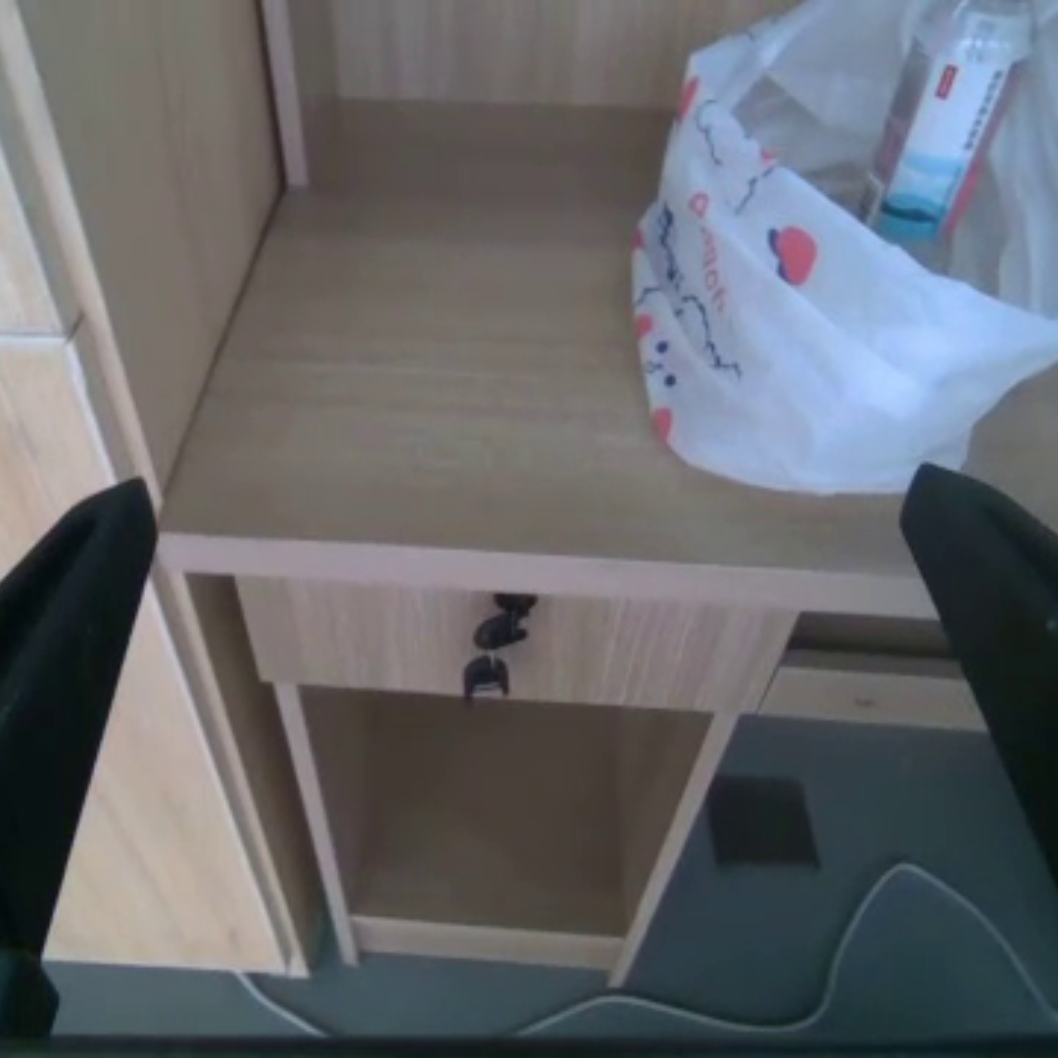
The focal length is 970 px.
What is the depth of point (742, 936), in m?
1.003
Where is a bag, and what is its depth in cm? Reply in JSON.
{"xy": [836, 357], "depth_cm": 41.0}
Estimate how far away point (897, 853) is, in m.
1.052
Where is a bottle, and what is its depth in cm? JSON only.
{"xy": [959, 57], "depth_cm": 46.4}
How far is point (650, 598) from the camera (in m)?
0.454
